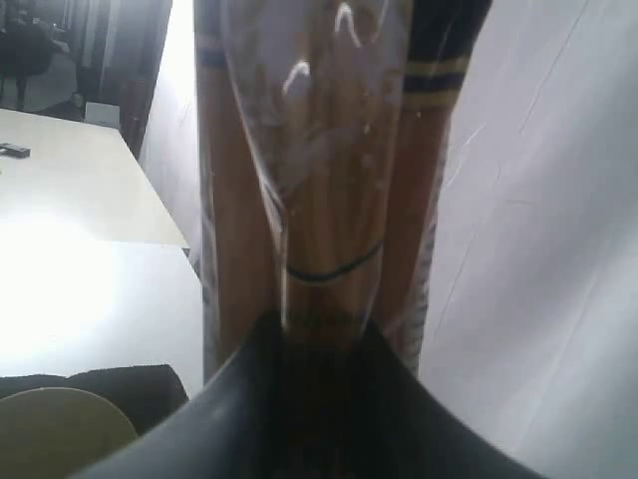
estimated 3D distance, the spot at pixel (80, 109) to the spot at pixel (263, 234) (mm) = 3413
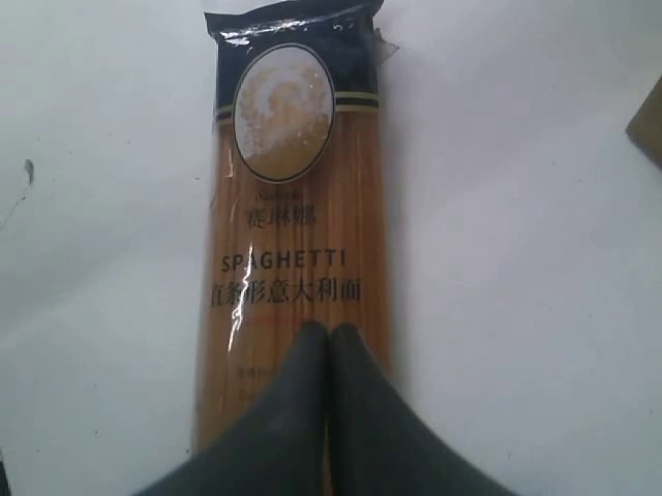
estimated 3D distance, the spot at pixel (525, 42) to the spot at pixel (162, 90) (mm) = 205
